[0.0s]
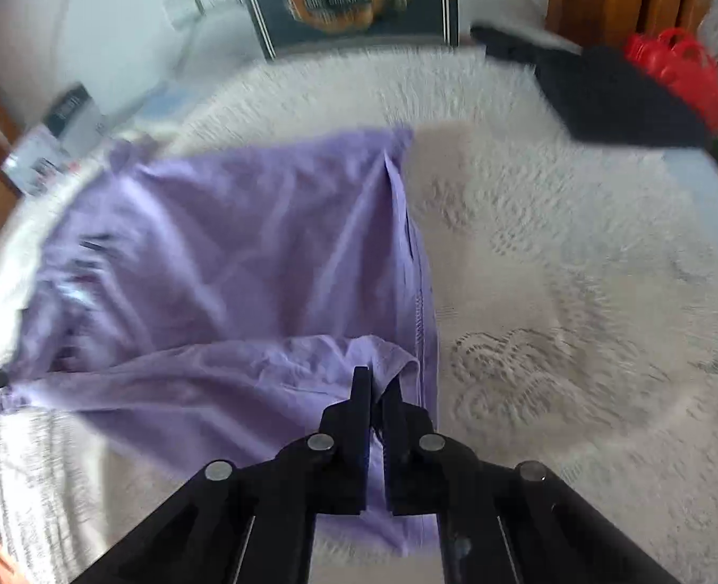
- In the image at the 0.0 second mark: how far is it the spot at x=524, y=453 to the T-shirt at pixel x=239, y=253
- 0.218 m
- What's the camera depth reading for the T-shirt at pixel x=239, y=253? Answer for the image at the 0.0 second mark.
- 0.221 m
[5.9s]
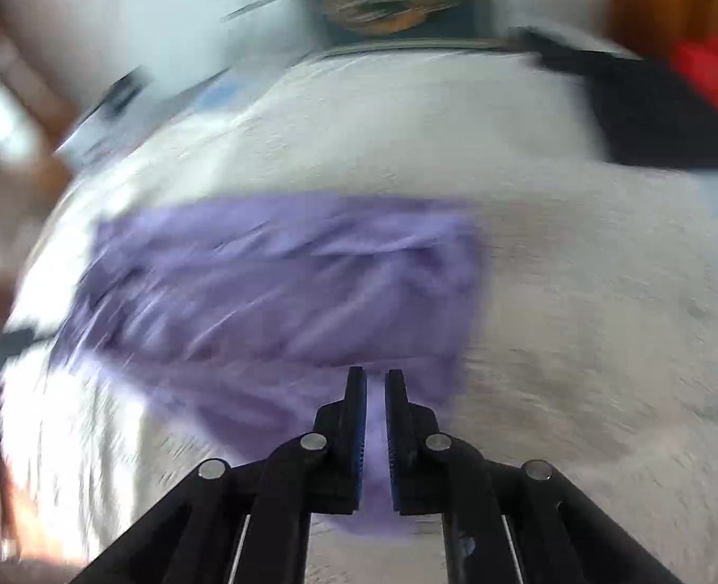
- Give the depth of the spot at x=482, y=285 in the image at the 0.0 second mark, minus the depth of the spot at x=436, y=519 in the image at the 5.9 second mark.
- 0.038 m
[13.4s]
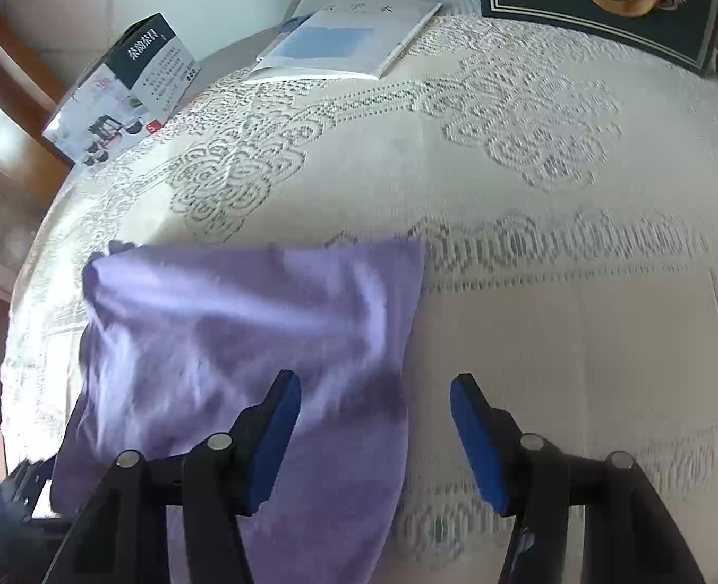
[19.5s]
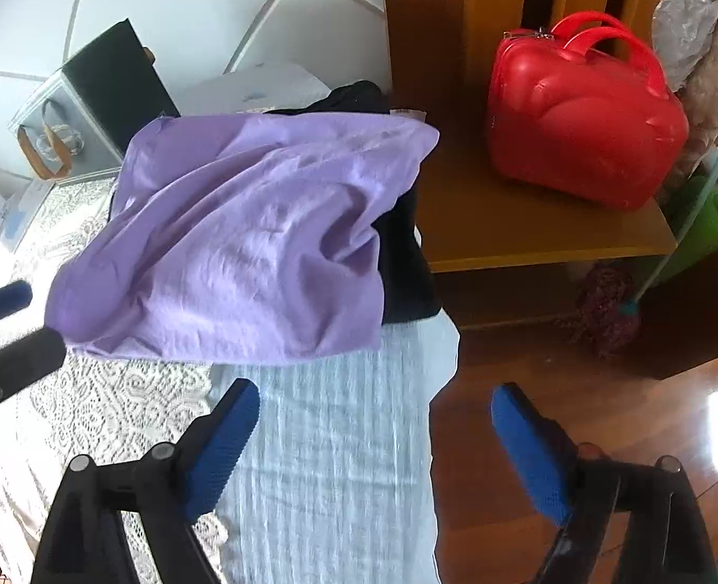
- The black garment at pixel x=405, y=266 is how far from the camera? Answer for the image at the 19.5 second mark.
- 0.200 m
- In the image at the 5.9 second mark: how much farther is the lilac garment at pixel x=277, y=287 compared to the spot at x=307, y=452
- 0.154 m
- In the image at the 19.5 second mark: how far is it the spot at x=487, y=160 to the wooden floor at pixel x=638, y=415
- 0.950 m
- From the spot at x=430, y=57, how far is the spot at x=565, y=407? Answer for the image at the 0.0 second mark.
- 0.391 m
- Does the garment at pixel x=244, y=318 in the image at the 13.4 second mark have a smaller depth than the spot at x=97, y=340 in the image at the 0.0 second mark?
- yes
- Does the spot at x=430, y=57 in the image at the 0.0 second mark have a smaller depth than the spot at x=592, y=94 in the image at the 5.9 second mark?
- no
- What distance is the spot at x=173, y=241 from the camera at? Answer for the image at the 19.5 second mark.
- 0.210 m
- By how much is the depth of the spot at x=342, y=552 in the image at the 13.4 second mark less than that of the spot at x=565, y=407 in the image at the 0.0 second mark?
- 0.029 m
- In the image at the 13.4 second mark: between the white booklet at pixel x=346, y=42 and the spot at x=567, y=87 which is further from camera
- the white booklet at pixel x=346, y=42
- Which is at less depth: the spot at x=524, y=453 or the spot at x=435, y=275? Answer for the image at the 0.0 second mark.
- the spot at x=524, y=453
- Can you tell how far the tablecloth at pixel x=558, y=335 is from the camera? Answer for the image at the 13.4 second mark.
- 0.129 m
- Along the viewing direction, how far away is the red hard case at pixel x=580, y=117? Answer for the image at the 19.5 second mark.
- 0.302 m
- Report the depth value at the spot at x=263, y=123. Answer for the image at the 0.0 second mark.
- 0.302 m
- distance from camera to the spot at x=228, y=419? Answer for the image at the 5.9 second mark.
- 0.181 m
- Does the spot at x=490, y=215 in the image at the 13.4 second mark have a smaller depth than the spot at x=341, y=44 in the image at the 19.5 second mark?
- yes
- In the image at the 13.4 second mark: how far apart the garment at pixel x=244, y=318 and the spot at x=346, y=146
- 0.129 m
